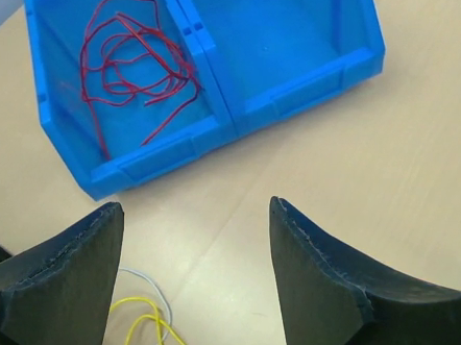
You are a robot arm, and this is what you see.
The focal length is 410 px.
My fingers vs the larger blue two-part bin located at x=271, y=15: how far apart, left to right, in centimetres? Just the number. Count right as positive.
+8.2

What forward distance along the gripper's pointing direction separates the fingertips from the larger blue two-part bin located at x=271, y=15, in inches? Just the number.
14.4

